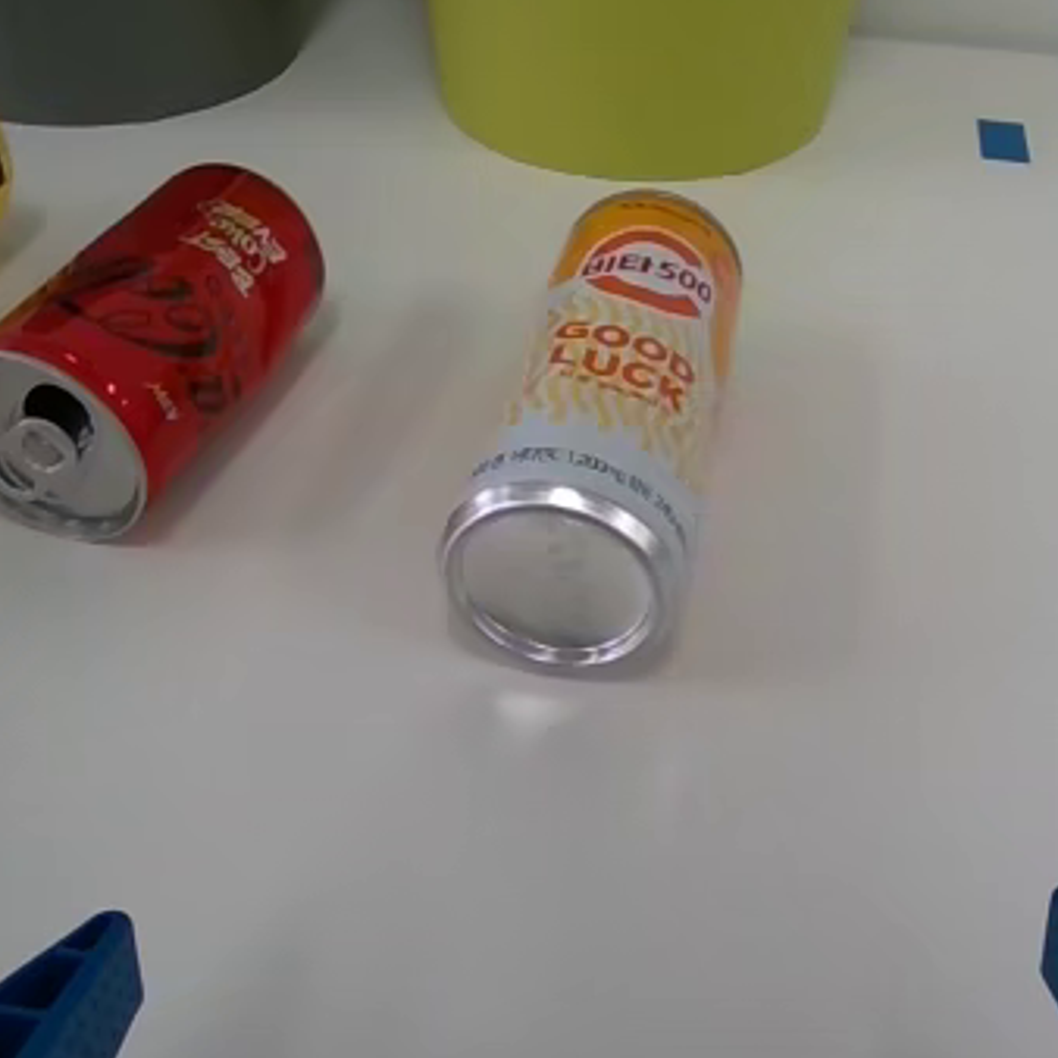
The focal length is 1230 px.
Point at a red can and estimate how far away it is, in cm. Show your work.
Location: (136, 345)
Endpoints: (62, 271), (222, 430)
Size in pixels = √((222 - 62)² + (430 - 271)²) = 226 px
True size ≈ 5.2 cm
Depth = focal length · true size / size in pixels = 1230 · 5.2 / 226 = 28.3 cm
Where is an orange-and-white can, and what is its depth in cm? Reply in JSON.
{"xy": [605, 433], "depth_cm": 25.1}
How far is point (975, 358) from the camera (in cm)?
37.4
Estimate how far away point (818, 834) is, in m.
0.25
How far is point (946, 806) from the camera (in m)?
0.25
